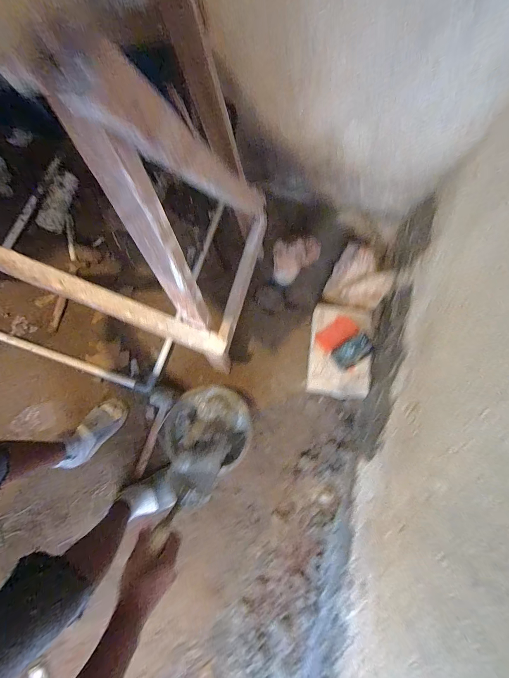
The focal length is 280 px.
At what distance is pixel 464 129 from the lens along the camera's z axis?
754 millimetres

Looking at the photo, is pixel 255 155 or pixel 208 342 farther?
pixel 255 155

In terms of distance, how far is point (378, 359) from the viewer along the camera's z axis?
0.947 meters

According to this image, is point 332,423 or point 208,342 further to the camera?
point 332,423

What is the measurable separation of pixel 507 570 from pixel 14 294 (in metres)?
1.533

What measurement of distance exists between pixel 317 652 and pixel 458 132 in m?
1.501

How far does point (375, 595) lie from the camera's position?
2.047 feet

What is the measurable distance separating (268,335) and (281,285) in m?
0.198

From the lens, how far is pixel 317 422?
976 millimetres

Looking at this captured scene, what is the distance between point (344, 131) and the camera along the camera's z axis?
86.0cm

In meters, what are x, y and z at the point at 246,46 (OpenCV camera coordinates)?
(-0.019, -0.706, 0.672)

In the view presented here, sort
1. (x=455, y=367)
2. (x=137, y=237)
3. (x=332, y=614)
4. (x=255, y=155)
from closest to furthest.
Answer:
(x=137, y=237)
(x=455, y=367)
(x=332, y=614)
(x=255, y=155)

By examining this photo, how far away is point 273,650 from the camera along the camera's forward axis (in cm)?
84.0

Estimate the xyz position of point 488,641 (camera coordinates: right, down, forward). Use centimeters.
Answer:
(30.6, 39.5, 36.4)

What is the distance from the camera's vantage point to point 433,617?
18.00 inches

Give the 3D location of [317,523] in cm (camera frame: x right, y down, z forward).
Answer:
(20.7, 61.1, 92.2)

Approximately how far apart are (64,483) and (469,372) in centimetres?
119.0

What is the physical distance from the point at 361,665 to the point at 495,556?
47.6cm

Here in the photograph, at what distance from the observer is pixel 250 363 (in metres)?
1.044

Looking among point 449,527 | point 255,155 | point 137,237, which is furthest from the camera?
point 255,155

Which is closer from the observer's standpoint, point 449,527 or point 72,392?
point 449,527

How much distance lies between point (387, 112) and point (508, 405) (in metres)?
0.826

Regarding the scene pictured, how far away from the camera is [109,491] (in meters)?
0.917
